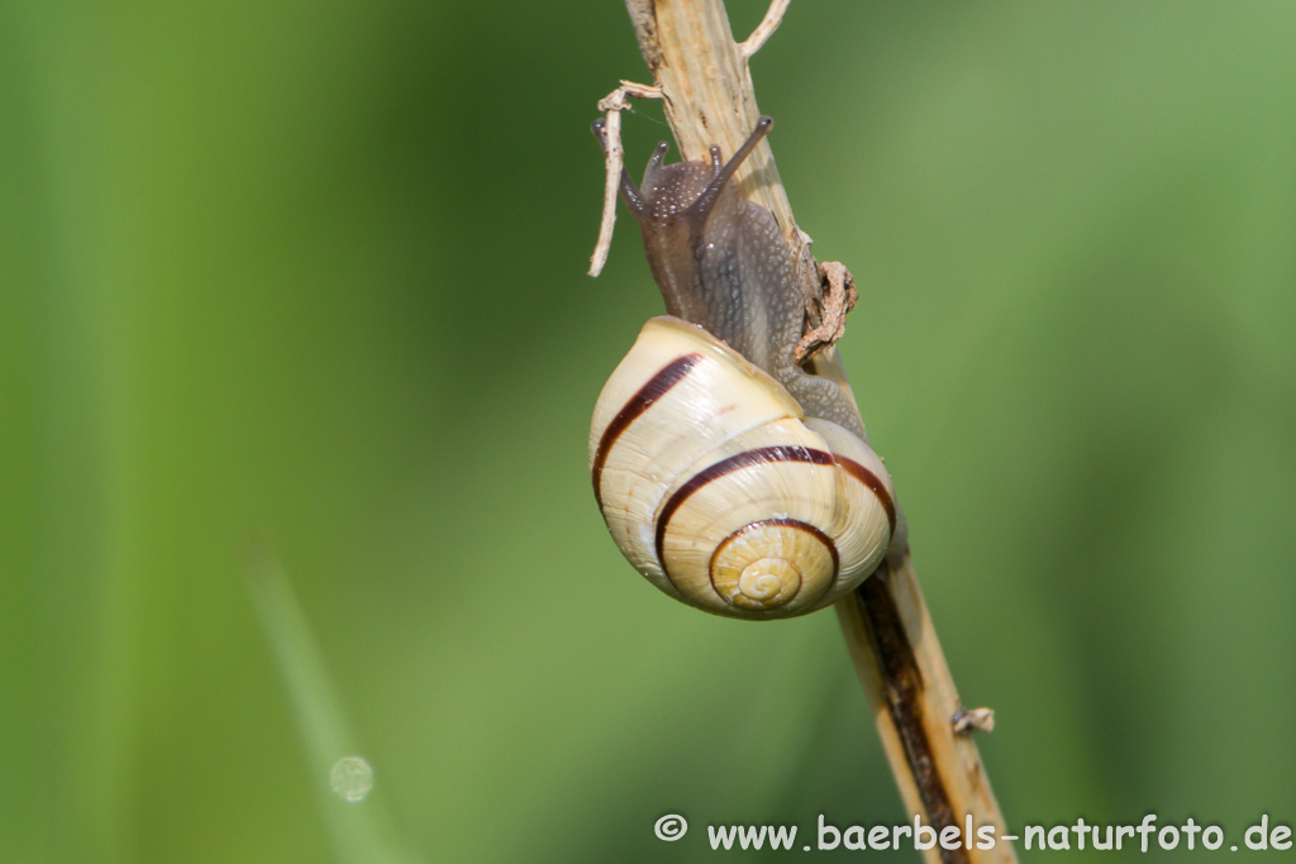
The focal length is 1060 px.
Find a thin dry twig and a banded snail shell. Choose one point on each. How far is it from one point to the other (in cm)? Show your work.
Thin dry twig: at (613, 160), depth ≈ 6.2 cm
Banded snail shell: at (733, 482), depth ≈ 6.4 cm
Gap in the image plane ≈ 2.0 cm
Depth gap = 6.4 − 6.2 = 0.2 cm
Distance = √(gap in the image plane² + depth gap²) = √(2.0² + 0.2²) = 2.0 cm
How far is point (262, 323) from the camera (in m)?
0.080
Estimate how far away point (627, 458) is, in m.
0.065
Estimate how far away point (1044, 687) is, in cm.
8.1
